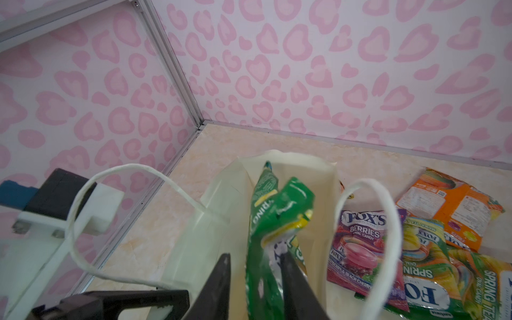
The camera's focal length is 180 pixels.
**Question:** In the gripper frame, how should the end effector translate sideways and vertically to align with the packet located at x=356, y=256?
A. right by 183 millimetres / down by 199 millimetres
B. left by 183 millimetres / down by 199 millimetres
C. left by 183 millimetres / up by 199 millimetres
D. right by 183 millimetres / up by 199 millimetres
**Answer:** A

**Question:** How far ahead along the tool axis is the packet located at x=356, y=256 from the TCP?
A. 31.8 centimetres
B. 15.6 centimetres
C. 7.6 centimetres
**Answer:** B

